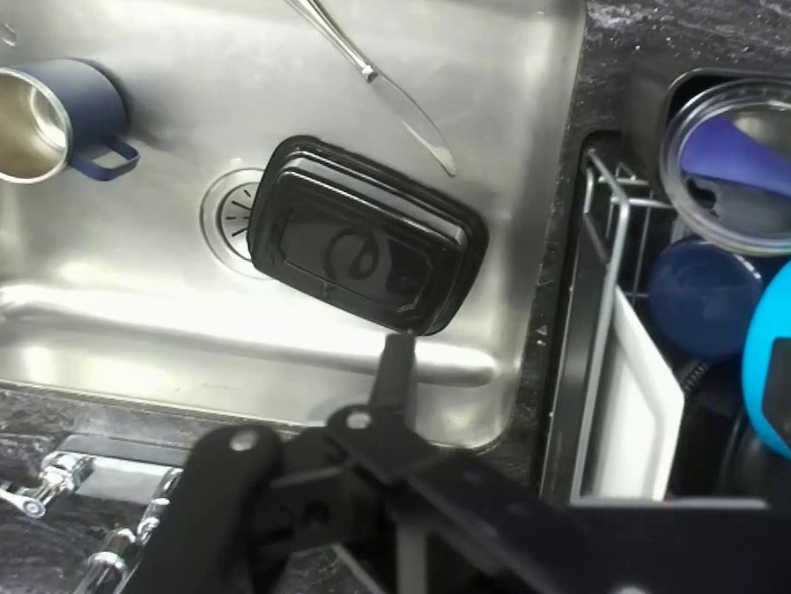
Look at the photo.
Find the depth of the steel sink.
557mm
How far does the black container extend at its longest?
212mm
Could you tell me whether the black container would fit into a gap 81mm wide?
nope
What's the depth to the knife?
563mm
I'm wondering how far the knife at (367, 70) is from the black container at (362, 237).
146mm
